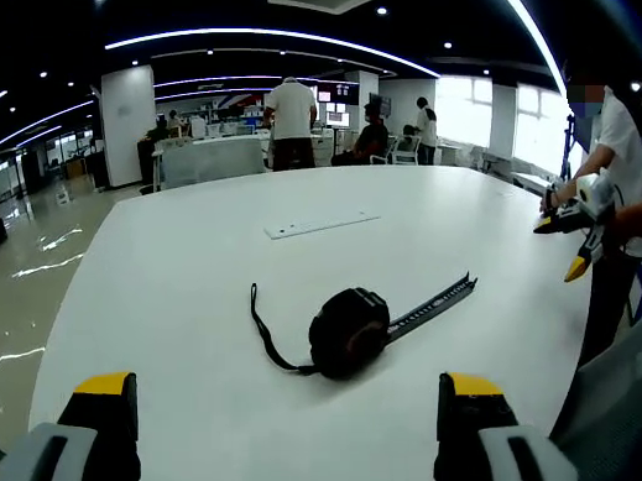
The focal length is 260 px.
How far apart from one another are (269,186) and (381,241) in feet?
1.769

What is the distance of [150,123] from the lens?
4.114m

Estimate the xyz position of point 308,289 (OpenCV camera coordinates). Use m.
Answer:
(-0.019, 0.075, 0.393)

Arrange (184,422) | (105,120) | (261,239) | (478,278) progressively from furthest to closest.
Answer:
(105,120), (261,239), (478,278), (184,422)

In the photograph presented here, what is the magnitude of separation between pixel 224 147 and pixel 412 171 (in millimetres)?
1022

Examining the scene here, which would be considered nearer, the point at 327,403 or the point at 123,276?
the point at 327,403

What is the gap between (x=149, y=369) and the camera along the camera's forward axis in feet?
0.749

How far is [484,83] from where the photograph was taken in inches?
164.72

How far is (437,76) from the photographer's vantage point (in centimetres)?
498.5

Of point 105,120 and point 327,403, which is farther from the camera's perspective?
point 105,120

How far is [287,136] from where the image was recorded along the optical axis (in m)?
2.874

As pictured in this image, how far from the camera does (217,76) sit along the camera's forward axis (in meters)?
5.038

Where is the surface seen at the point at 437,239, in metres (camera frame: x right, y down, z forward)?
(0.282, -0.007, 0.589)

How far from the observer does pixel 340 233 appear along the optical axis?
1.926 ft

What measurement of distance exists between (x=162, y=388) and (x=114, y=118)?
5.745 meters

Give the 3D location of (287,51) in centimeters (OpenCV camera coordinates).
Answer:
(-58.3, -391.0, 429.2)

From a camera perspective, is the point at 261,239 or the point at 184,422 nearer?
the point at 184,422

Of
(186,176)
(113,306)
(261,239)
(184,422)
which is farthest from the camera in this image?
(186,176)

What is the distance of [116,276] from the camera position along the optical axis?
384mm

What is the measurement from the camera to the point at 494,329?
31.5cm

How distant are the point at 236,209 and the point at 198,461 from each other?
63.7 centimetres

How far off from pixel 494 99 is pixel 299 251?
6.166 m

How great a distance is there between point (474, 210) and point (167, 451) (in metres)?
1.036
